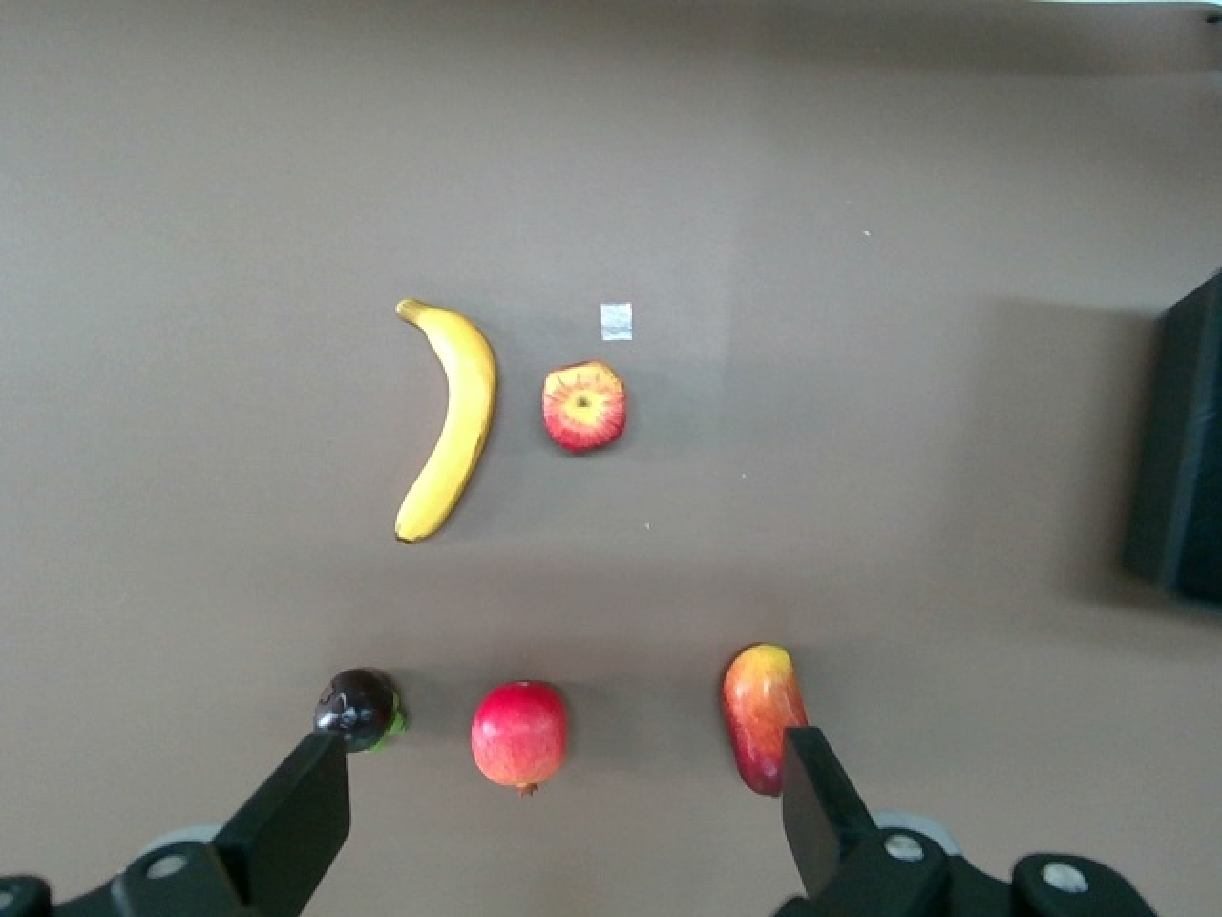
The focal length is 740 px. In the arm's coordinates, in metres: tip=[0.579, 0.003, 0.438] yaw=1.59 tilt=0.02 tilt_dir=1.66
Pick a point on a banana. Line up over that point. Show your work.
Banana: at (464, 352)
Going straight down, the gripper lands at: (594, 496)
Error right in the picture ≈ -0.097 m
Error up in the picture ≈ 0.117 m
Picture right, in the arm's axes = (cos(yaw), sin(yaw)) = (cos(1.59), sin(1.59)) = (-0.019, 1.000)
Picture up, in the arm's axes = (-sin(yaw), cos(yaw)) = (-1.000, -0.019)
Move = error right × picture right + error up × picture up = -0.097 × (-0.019, 1.000) + 0.117 × (-1.000, -0.019) = (-0.115, -0.099) m
New position = tip + move = (0.579, 0.003) + (-0.115, -0.099) = (0.464, -0.096) m
Length of the move = √((-0.115)² + (-0.099)²) = 0.152 m
Lined up before moving (within 0.02 m)? 0.152 ≥ 0.02, so no
